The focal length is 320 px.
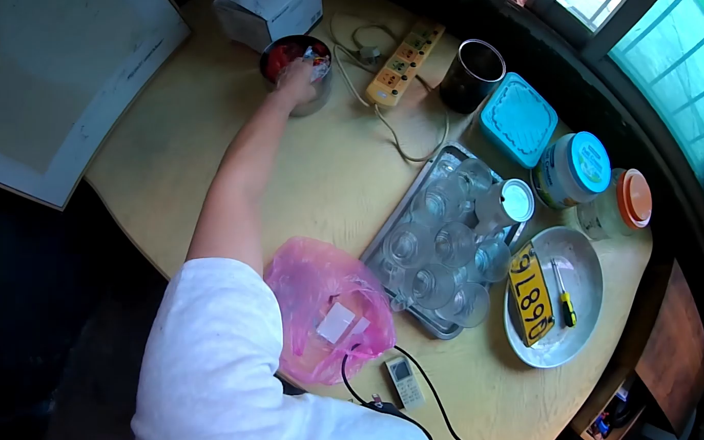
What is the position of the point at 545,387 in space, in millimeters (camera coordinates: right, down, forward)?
(475, 392, 570)

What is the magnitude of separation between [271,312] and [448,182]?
447 millimetres

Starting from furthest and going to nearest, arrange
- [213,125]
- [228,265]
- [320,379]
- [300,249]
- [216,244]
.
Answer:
[213,125]
[300,249]
[320,379]
[216,244]
[228,265]

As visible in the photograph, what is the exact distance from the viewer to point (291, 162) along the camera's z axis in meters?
0.62

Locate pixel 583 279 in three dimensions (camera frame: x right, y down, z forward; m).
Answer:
(0.564, 0.142, 0.600)

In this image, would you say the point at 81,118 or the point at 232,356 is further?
the point at 81,118

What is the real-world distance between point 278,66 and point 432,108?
341 mm

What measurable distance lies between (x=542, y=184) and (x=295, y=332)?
566mm

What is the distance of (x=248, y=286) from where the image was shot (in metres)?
0.22

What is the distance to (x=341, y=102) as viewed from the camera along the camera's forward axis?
0.63 meters

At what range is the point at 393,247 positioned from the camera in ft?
2.01

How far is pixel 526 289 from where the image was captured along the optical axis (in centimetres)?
56.5

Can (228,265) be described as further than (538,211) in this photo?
No

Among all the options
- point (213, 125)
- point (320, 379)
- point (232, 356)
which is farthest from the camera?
point (213, 125)

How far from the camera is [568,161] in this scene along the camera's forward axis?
48.5 centimetres

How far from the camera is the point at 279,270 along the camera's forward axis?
20.75 inches

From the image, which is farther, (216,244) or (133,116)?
(133,116)

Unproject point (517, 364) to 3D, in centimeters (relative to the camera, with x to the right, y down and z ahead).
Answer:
(37.8, 31.8, 58.1)

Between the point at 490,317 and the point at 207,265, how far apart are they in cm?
57.0

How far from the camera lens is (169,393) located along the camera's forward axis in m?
0.13

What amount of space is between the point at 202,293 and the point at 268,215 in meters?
0.42

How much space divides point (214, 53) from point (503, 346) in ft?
3.05

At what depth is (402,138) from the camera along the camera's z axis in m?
0.64
